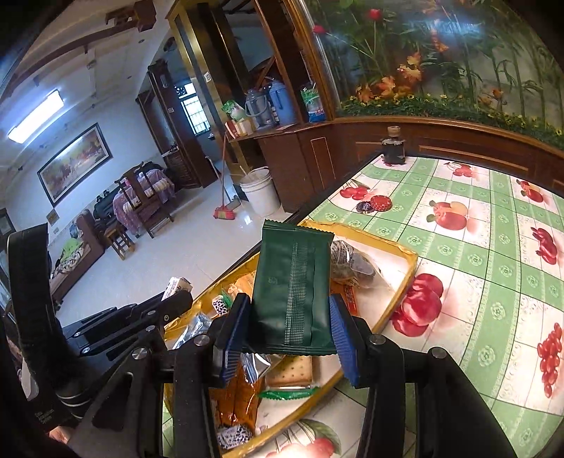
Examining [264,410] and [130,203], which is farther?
[130,203]

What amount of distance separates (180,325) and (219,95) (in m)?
2.039

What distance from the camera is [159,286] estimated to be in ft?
5.594

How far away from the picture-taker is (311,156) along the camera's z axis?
1.397 meters

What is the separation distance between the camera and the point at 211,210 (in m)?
2.602

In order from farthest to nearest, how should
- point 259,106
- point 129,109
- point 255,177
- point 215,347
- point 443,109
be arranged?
point 129,109, point 255,177, point 259,106, point 443,109, point 215,347

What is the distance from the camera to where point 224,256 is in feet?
5.740

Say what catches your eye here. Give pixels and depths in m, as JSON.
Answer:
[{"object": "yellow tray", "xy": [411, 271], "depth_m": 0.195}, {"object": "dark bottle", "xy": [393, 146], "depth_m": 0.446}, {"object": "dark green packet", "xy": [291, 285], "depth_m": 0.124}]

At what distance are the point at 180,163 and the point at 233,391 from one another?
4.173 metres

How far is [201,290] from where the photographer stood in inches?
59.50

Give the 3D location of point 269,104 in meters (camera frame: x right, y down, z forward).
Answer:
(-0.138, -1.042, 1.395)

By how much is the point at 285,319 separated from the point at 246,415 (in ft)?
0.456

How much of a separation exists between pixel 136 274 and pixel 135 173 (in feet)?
4.436

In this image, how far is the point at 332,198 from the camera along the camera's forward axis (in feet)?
1.333

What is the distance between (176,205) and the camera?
3333 mm

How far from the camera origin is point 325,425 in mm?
142

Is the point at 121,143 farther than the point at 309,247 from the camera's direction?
Yes

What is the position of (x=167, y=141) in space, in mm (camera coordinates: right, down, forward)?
(-2610, -2207, 3815)
